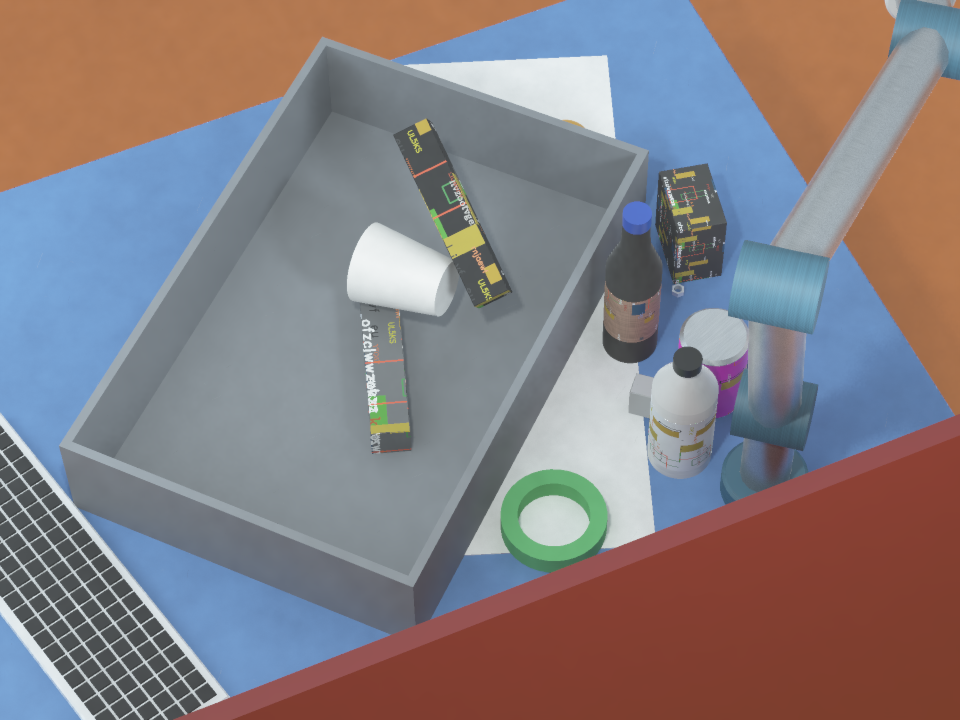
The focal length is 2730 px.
The distance between the lens and the box at (690, 223) is 2.95 m.
Of the surface at (367, 48) and the surface at (386, 623), the camera is farther from the surface at (367, 48).
In the real scene, the surface at (386, 623) and the box at (690, 223) are separated by 0.56 m, point to point.
The depth of the bottle at (682, 416) is 2.79 m.
The range from the camera to the surface at (563, 216) is 3.08 m.
In this image, the depth of the surface at (821, 326) is roughly 2.99 m.
The straight-line distance between the surface at (286, 225) and the bottle at (682, 416) is 0.56 m.
The picture puts the surface at (397, 542) at a depth of 2.84 m.
